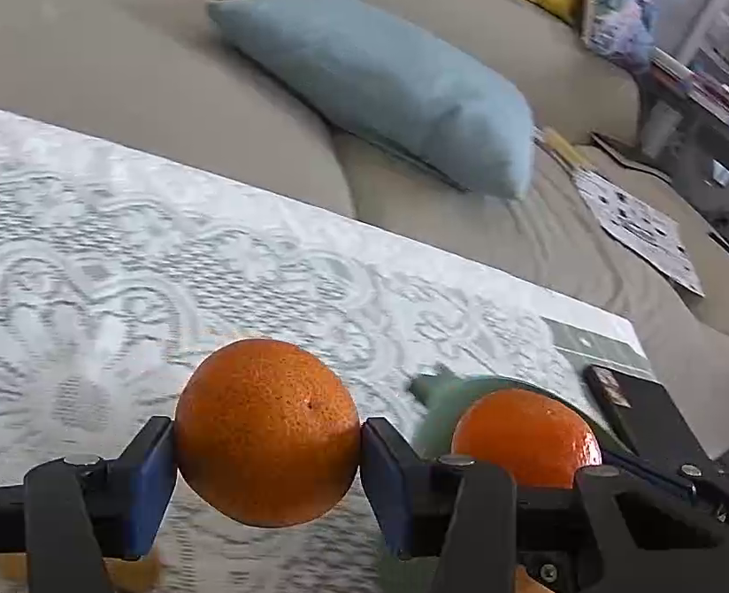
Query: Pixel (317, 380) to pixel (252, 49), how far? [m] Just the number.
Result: 0.709
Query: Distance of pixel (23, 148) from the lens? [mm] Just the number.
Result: 438
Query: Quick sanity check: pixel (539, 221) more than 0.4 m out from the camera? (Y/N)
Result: Y
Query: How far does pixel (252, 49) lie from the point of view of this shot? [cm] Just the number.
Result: 76.5
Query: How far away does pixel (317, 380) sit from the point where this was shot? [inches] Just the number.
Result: 5.7
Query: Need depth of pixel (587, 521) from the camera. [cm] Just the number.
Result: 8.6
